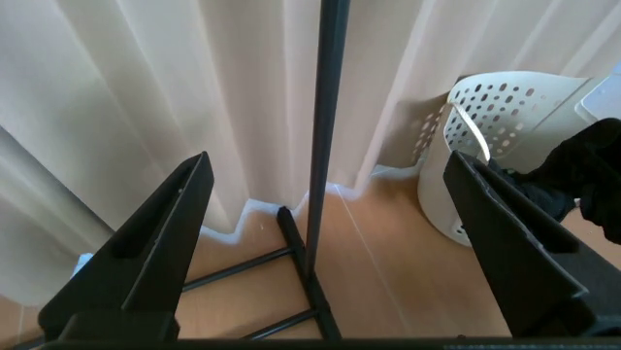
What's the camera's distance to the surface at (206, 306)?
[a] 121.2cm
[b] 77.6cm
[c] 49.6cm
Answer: b
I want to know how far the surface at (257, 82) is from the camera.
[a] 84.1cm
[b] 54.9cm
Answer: b
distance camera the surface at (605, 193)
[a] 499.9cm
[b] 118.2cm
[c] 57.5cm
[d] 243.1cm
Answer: c
